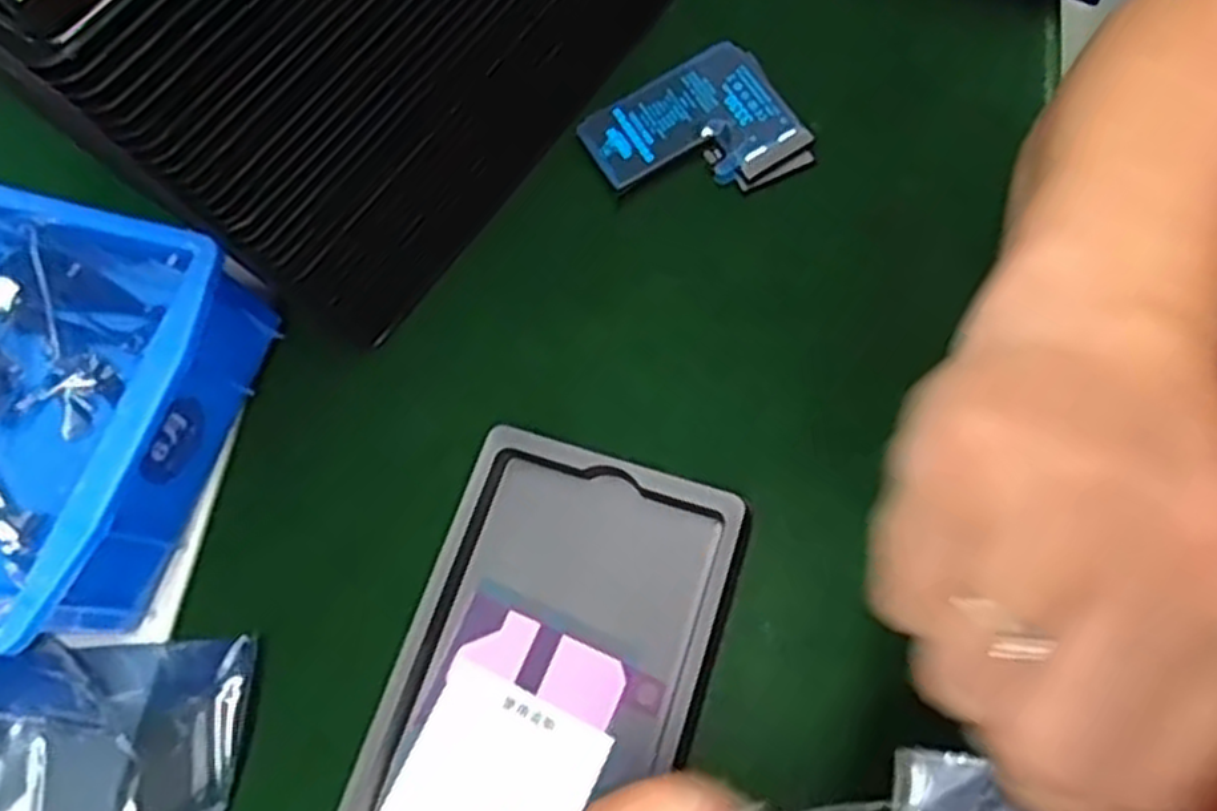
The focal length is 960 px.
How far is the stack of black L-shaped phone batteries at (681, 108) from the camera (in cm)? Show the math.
Edges: (613, 190), (780, 94)
True size: about 7.7 cm
Size in pixels = sqrt((780 - 613)^2 + (190 - 94)^2) = 193 px
Distance from the camera = focal length * true size / size in pixels = 960 * 7.7 / 193 = 38.3 cm
